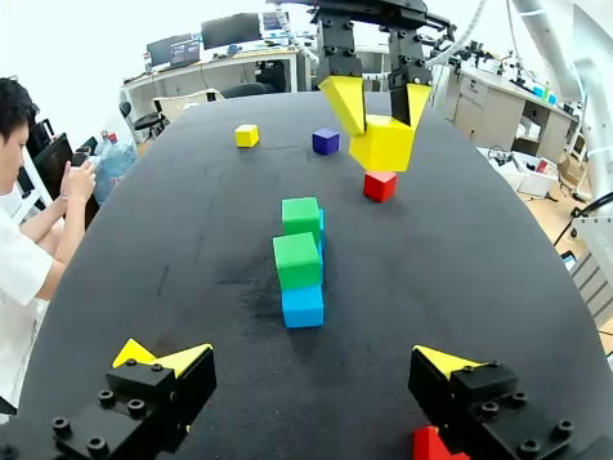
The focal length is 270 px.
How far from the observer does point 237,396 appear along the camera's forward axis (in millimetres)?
171

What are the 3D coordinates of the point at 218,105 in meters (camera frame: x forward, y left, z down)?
(0.683, 0.248, -0.357)

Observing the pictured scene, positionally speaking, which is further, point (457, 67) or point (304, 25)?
point (304, 25)

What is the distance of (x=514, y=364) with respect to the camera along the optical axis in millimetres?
167

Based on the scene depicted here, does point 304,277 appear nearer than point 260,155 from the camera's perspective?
Yes

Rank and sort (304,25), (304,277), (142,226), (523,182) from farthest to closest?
1. (304,25)
2. (523,182)
3. (142,226)
4. (304,277)

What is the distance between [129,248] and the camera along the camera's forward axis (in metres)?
0.289

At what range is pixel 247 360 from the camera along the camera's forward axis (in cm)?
19.3

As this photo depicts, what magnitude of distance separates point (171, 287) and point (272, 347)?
0.123m

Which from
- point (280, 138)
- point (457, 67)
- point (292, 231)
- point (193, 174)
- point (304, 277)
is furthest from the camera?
point (457, 67)

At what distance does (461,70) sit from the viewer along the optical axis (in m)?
1.616

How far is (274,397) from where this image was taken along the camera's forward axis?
171 millimetres

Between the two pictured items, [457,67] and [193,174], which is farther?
[457,67]

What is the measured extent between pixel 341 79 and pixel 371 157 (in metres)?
0.052

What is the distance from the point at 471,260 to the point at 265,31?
3023 millimetres

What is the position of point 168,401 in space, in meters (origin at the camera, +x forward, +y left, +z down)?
(0.061, 0.042, 0.050)

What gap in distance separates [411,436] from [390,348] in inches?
2.95

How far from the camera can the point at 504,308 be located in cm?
20.9

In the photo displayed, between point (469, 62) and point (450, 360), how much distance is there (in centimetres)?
247.2

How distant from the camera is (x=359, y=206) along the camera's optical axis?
0.324 meters

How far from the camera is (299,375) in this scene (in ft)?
0.603

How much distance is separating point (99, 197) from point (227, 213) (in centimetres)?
193.5

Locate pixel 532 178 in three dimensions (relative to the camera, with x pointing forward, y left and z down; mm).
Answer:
(1512, -1713, -437)
